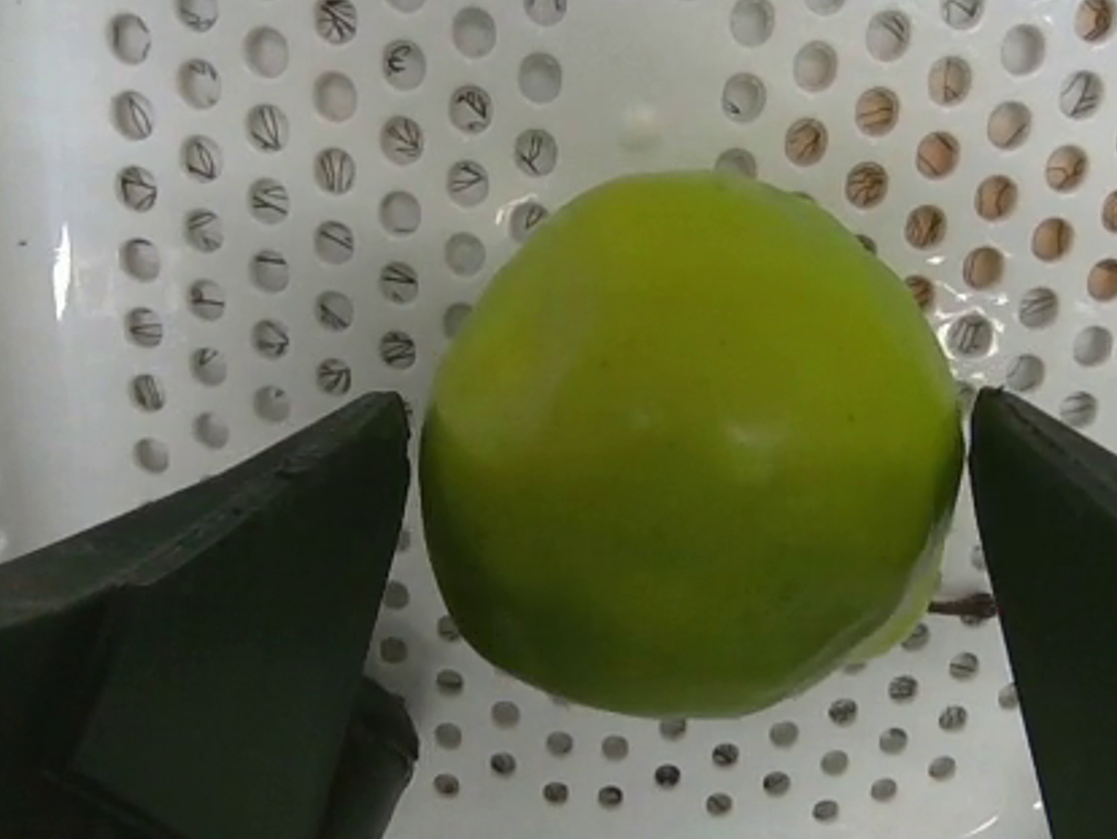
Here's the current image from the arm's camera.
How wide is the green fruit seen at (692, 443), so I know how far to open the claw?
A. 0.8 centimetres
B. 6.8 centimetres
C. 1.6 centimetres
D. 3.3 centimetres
B. 6.8 centimetres
